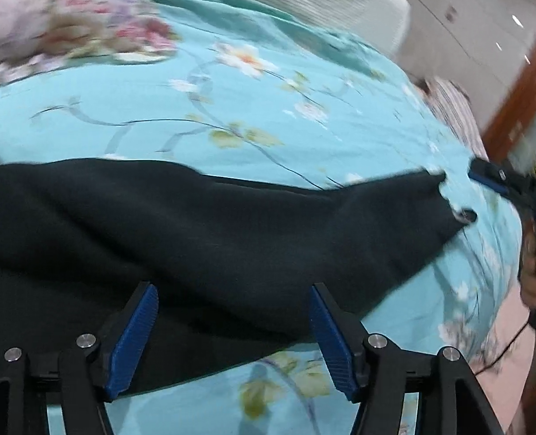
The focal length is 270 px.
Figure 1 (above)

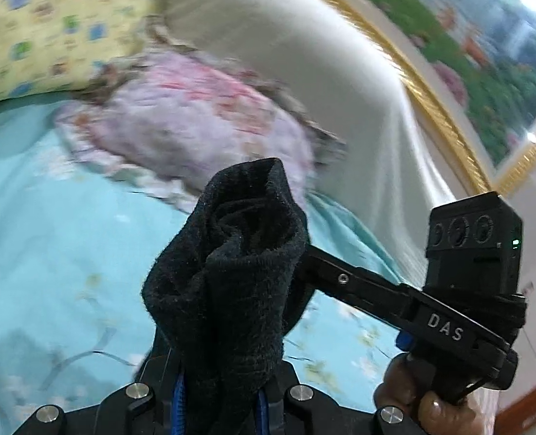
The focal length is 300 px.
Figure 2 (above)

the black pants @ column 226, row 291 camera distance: 7.8 cm
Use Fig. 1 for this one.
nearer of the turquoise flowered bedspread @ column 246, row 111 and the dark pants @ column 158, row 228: the dark pants
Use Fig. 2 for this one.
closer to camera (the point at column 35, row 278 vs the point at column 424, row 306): the point at column 424, row 306
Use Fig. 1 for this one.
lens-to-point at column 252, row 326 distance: 15.8 cm
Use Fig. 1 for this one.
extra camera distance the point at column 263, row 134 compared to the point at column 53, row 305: 18.4 cm
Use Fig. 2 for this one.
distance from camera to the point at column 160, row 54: 42.3 cm
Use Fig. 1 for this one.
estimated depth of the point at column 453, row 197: 37.7 cm
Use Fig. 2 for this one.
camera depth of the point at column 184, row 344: 8.1 cm
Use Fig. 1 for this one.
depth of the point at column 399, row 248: 25.3 cm
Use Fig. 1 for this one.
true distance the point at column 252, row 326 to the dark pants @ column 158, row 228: 8.2 cm
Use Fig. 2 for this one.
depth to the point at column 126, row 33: 38.0 cm
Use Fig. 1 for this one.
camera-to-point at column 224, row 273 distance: 14.4 cm
